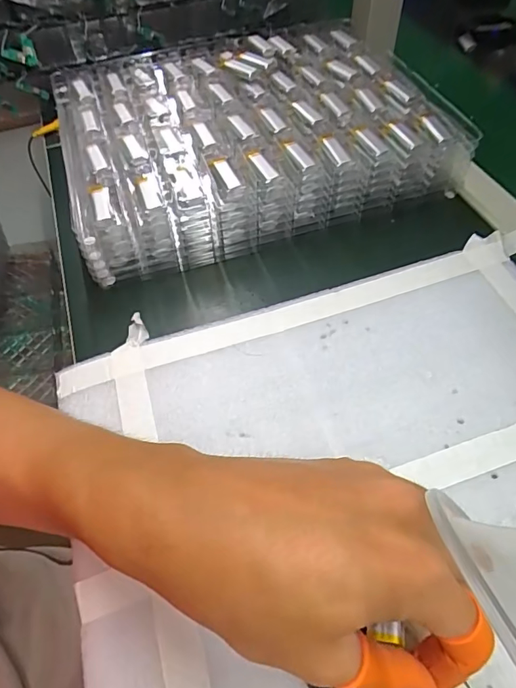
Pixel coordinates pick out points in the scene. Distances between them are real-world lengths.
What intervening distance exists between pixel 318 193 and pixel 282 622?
0.309 meters

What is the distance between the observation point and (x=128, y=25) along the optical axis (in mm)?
532

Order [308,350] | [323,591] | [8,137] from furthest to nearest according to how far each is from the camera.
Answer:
[8,137] > [308,350] > [323,591]

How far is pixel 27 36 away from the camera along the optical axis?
50.1cm

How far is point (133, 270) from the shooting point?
0.368 metres

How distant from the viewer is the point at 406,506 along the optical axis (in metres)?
0.167

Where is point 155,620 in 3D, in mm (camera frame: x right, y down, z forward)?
(-49, 131, 222)

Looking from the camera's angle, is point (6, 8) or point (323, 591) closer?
point (323, 591)

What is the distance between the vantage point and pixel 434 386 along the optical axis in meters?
0.295

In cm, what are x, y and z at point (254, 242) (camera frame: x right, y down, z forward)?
(-0.3, -8.3, 38.4)

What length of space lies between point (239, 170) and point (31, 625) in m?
0.382

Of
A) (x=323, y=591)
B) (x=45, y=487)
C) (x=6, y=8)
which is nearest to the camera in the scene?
(x=323, y=591)

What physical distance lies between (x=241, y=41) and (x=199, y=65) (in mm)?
65

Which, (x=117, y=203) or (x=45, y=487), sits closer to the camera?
(x=45, y=487)

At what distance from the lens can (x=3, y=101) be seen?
525 millimetres

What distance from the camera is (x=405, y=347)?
31.3 centimetres

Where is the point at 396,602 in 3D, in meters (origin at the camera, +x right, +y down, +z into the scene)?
(0.044, 0.082, 0.148)

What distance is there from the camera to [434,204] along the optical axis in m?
0.414

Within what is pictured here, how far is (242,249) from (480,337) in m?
0.192

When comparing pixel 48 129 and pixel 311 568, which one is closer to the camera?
pixel 311 568

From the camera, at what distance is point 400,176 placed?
0.387 meters

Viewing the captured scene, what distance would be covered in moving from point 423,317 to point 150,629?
0.249 m

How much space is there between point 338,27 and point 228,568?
57.7cm
